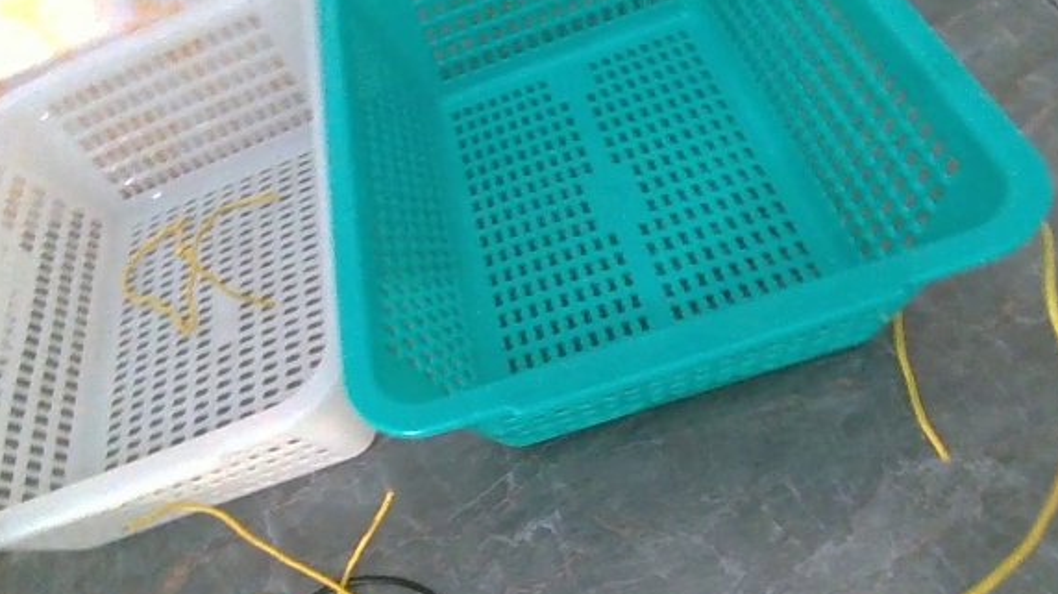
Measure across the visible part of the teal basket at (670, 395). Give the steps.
Real span ≈ 28.4 cm
Opposite edges: (330, 194), (1051, 194)
Apparent span = 1051 - 330 = 721 px
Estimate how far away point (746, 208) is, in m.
0.396
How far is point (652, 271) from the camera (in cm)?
39.1
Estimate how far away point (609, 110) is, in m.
0.467
